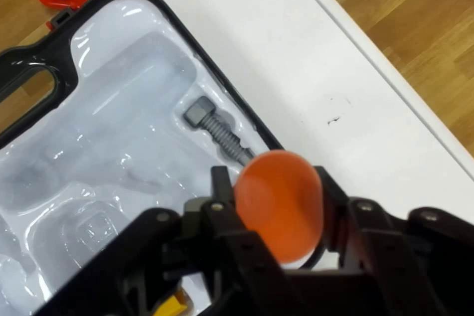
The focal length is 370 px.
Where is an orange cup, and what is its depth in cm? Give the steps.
Position in the image: (277, 186)
Edge pixels: (248, 163), (319, 240)
Span in pixels = sqrt((319 - 248)**2 + (240 - 163)**2) = 105 px
Physical span ~ 4.3 cm
Distance from the camera = focal length * physical span / span in pixels = 370 * 4.3 / 105 = 15.2 cm
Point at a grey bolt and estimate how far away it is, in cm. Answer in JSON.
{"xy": [200, 117], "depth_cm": 23.3}
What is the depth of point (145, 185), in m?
0.262
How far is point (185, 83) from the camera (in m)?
0.248
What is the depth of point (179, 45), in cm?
23.5
